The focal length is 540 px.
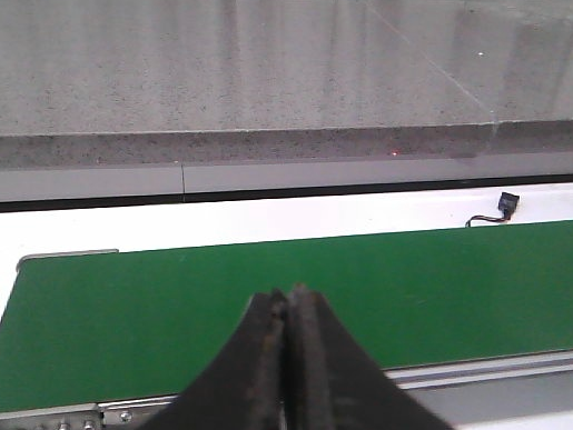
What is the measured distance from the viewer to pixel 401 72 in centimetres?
78.9

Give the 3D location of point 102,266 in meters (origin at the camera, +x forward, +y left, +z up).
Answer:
(0.447, 0.150, -0.042)

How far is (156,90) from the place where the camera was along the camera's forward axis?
69.3 cm

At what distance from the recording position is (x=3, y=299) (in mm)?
507

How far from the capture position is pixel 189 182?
0.650m

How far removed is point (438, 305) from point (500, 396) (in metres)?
0.093

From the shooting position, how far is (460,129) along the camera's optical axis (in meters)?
0.647

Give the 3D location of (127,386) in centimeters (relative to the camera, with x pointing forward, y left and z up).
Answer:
(35.2, 10.1, -10.9)

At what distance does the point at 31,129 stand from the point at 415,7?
2.789 feet

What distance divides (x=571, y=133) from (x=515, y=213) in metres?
0.125

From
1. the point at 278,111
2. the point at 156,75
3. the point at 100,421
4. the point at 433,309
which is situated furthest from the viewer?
the point at 156,75

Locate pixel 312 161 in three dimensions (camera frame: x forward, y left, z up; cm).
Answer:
(65.7, -3.1, 6.5)

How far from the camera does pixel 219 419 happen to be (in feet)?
0.225

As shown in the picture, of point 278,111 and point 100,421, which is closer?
point 100,421

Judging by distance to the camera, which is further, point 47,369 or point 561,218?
point 561,218

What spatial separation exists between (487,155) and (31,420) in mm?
575

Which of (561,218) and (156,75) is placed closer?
(561,218)

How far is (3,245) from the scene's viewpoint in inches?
22.49

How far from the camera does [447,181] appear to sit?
27.90 inches

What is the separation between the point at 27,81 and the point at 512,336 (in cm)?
62.9

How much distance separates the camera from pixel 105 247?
1.886ft

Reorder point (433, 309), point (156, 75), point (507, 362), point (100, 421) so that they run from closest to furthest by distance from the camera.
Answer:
1. point (100, 421)
2. point (507, 362)
3. point (433, 309)
4. point (156, 75)

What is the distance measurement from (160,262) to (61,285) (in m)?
0.076
